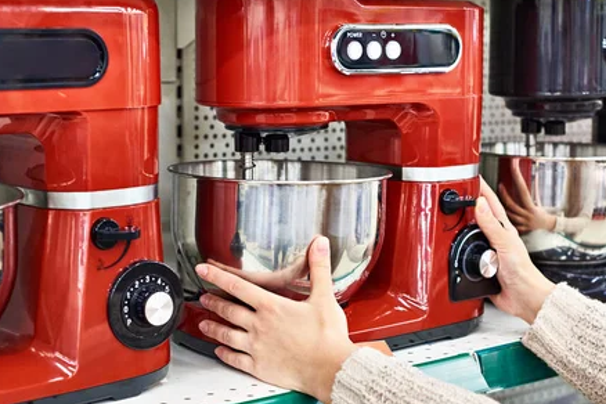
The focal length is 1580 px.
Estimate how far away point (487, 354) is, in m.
1.681
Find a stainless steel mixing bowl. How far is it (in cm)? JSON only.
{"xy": [277, 222], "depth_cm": 154.4}
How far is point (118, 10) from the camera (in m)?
1.439
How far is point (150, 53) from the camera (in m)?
1.467
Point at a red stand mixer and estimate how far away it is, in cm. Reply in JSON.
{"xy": [383, 119], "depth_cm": 171.4}
